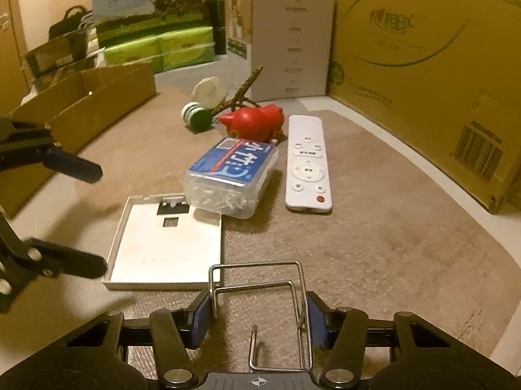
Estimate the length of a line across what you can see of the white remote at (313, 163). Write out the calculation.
Actual size ≈ 4.0 cm
Endpoints: (286, 163), (328, 163)
Apparent size = 328 - 286 = 42 px
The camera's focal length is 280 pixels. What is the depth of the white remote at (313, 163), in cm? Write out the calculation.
Distance = focal length * actual size / apparent size = 280 * 4.0 / 42 = 26.7 cm
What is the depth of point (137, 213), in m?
0.223
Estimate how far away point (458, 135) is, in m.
0.231
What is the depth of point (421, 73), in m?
0.240
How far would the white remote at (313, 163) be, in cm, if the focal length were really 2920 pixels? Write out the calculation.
Distance = focal length * actual size / apparent size = 2920 * 4.0 / 42 = 278.1 cm
